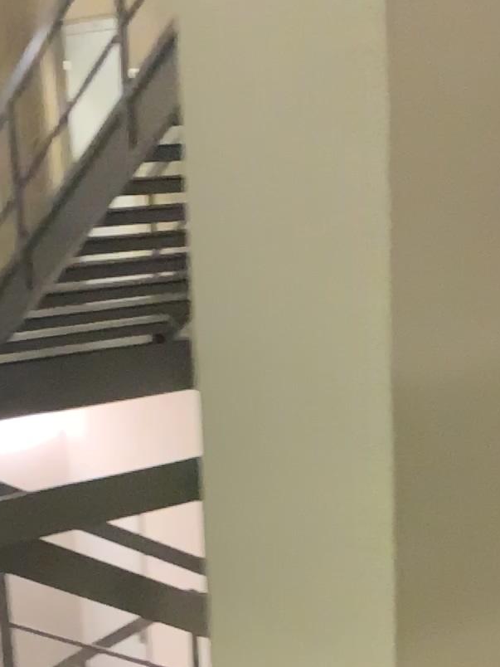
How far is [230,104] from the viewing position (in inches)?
60.1

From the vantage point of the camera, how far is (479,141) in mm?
1421

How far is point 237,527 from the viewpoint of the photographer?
1.61 m

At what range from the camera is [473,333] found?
57.1 inches

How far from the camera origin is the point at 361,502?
1435 mm

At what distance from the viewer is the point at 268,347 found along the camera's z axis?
1522 mm

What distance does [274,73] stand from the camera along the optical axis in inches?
57.4

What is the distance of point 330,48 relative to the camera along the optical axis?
1380 millimetres
